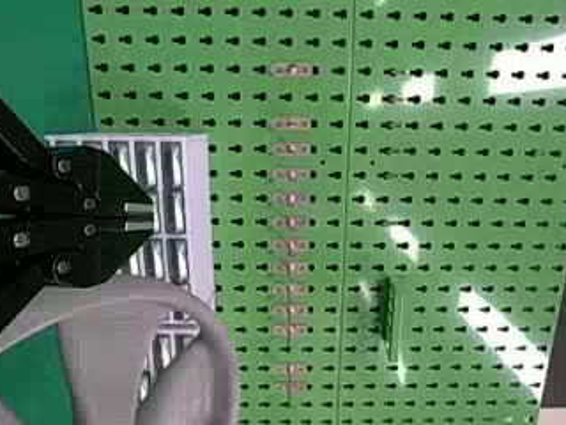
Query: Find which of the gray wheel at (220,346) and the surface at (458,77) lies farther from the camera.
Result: surface at (458,77)
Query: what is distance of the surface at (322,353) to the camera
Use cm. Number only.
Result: 86
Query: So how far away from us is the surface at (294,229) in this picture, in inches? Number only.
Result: 31
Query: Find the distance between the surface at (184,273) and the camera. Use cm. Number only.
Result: 66
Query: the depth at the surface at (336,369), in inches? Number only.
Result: 34
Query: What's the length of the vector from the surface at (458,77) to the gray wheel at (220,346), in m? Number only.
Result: 0.66
